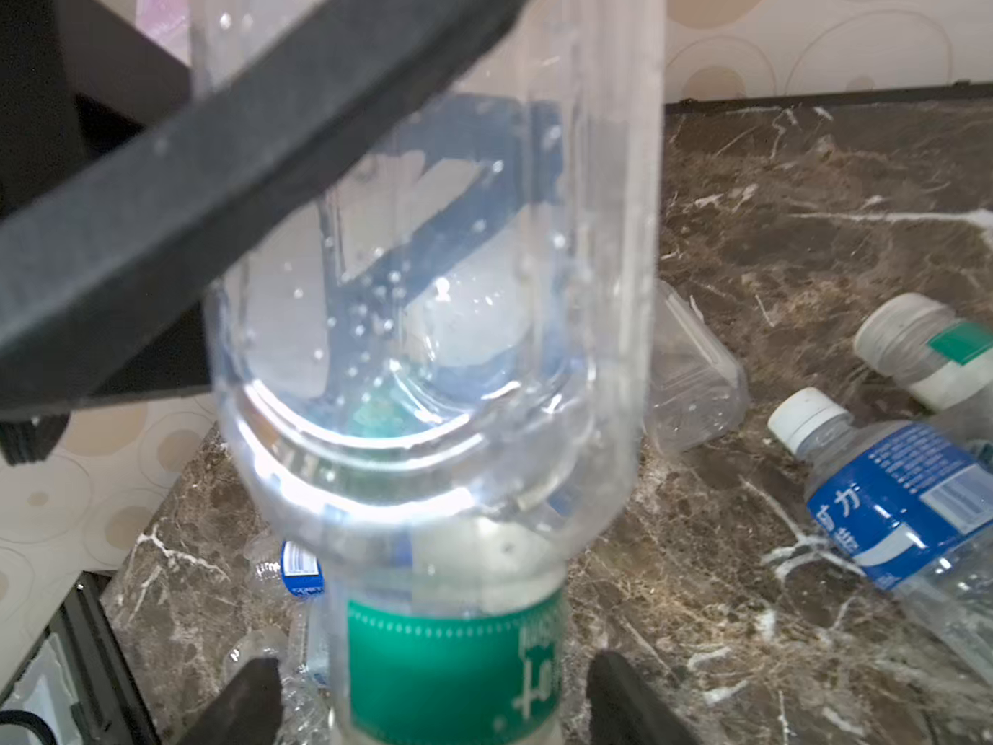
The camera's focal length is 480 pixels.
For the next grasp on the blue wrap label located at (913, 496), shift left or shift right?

right

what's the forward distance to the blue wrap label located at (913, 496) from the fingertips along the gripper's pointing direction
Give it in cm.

around 10.3 cm

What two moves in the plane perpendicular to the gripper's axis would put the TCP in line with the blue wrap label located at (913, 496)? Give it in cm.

right by 20.6 cm, then down by 3.8 cm

